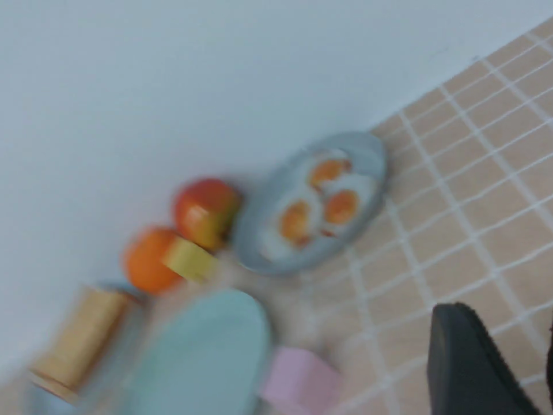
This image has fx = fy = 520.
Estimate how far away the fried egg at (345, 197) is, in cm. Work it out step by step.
Physical span: about 6.7 cm
Opposite edges: (322, 228), (363, 175)
Span in the image = sqrt((363 - 322)^2 + (228 - 175)^2) = 67 px
Distance from the camera = focal length * physical span / span in the image = 520 * 6.7 / 67 = 52.0 cm
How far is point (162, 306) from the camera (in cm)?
59.8
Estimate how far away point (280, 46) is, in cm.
52.6
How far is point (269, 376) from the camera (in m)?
0.359
